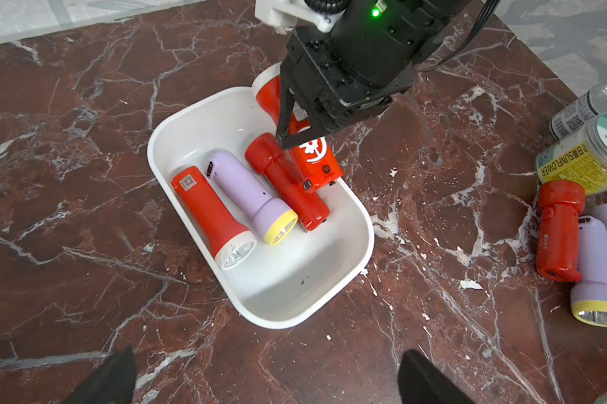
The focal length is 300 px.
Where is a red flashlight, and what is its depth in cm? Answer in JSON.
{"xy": [266, 157], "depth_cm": 36.3}
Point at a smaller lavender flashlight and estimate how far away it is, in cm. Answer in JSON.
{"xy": [269, 212], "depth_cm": 33.0}
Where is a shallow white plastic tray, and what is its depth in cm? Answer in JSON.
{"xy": [287, 279], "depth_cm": 34.3}
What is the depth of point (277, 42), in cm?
50.0
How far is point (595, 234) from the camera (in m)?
0.37
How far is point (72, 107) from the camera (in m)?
0.41
